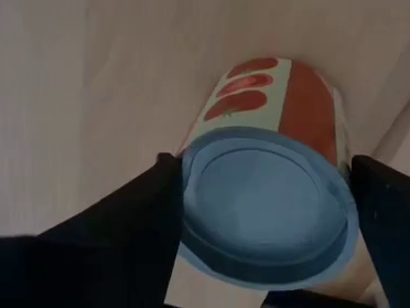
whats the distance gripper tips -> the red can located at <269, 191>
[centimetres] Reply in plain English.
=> I'd put it at 0.5 cm.
